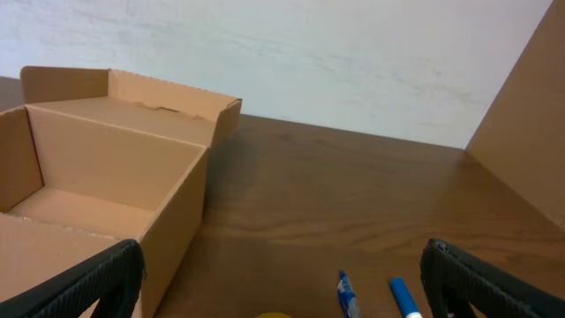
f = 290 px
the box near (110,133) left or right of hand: Left
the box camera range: 288 millimeters
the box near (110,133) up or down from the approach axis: Down
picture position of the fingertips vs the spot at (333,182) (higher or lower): Lower
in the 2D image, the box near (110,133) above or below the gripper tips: Above
